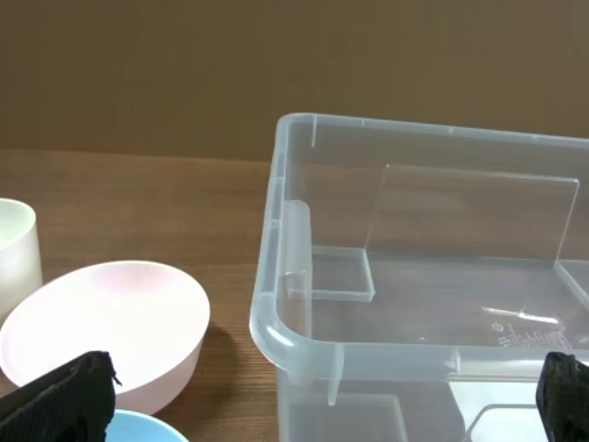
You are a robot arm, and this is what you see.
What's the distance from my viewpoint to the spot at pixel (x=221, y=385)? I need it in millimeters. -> 298 millimeters
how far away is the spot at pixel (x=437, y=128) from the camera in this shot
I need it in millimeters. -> 378 millimeters
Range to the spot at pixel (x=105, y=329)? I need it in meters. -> 0.332 meters
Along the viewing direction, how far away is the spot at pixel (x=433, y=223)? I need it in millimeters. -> 419 millimeters
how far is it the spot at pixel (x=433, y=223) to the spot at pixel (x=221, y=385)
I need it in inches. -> 9.6 inches
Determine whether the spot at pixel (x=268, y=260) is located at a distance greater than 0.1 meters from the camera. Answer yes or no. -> yes
